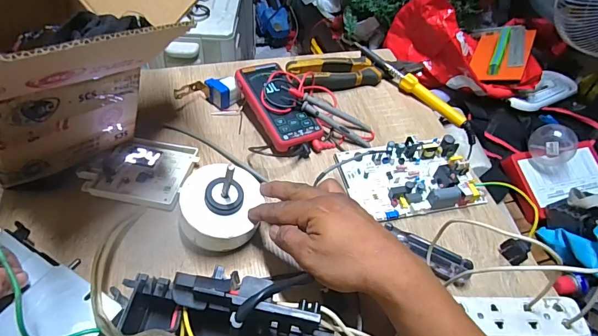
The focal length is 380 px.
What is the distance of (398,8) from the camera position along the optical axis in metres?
1.114

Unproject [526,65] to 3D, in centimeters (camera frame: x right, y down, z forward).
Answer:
(59.0, -26.6, 99.3)

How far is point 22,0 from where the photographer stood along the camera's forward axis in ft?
1.414

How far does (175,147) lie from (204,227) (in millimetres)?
156

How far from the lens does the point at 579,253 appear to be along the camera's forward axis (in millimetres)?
760

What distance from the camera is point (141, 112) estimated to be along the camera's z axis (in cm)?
57.7

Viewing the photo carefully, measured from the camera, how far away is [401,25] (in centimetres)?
106.7

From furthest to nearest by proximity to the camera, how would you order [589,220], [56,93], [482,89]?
[482,89]
[589,220]
[56,93]

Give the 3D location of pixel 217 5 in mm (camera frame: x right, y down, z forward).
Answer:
(-240, -476, 1125)

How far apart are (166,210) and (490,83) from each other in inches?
35.05

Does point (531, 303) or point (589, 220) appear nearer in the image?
point (531, 303)

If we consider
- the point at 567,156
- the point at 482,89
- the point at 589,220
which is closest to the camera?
the point at 589,220

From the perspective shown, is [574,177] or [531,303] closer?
[531,303]

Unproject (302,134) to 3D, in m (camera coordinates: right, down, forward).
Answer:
(0.004, -0.046, 0.515)

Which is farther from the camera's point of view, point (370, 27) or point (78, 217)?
point (370, 27)

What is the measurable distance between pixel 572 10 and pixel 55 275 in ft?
3.599

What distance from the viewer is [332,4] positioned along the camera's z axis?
1.390 metres

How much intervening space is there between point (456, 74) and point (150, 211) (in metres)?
0.854

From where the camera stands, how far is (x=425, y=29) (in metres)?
0.985

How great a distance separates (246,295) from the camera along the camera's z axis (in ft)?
0.970

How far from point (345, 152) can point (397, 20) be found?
0.704m

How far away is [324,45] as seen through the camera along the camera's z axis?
1.441 metres

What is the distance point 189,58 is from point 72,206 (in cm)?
75.3
